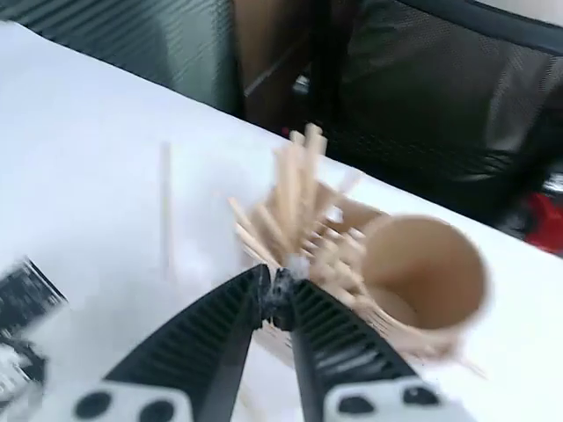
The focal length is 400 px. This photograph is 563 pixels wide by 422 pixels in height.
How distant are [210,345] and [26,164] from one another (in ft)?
1.541

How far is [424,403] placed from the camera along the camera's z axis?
0.076 m

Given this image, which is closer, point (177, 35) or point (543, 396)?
point (543, 396)

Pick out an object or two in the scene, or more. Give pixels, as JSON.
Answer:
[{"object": "paper cup", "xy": [427, 263]}]

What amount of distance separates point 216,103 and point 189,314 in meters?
1.373

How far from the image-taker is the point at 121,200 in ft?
1.447

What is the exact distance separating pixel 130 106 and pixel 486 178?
0.594 m

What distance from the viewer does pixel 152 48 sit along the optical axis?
1.052 meters

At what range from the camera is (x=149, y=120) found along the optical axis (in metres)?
0.514

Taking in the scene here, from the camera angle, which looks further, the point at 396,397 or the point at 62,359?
the point at 62,359

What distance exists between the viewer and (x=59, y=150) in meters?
0.475

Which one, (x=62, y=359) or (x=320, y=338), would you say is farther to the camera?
(x=62, y=359)

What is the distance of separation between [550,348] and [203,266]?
34.0cm

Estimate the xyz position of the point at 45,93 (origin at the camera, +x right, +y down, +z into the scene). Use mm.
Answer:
(-325, -157, 529)

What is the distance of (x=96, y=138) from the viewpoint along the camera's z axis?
48.9cm

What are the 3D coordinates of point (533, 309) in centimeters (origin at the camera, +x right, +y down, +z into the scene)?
(24.0, 9.7, 39.3)

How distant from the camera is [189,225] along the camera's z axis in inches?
16.85

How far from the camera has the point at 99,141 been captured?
0.488 meters
